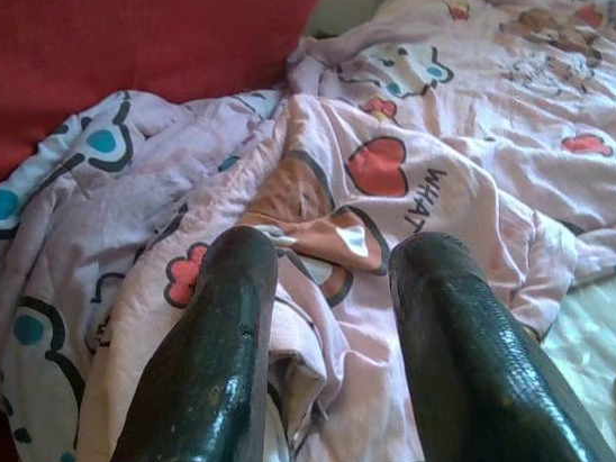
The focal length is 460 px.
**Which sits further from the lens, the surface at (78, 266) or the surface at (406, 118)?
A) the surface at (78, 266)
B) the surface at (406, 118)**
B) the surface at (406, 118)

**what is distance between the surface at (406, 118) and the surface at (570, 300)
A) 32.2 centimetres
B) 62.1 centimetres**
A) 32.2 centimetres

**Any idea how far the surface at (372, 60) is from the surface at (78, 266)?
A) 58.6 centimetres
B) 35.9 centimetres**
A) 58.6 centimetres

**Judging by depth only, is the surface at (570, 300) nearer to the viewer than the surface at (46, 401)?
A) Yes
B) No**
B) No

**Okay, how far behind the surface at (453, 151) does the surface at (372, 60) sit?
A) 29.2 centimetres
B) 19.9 centimetres
C) 13.6 centimetres
D) 9.2 centimetres**
A) 29.2 centimetres

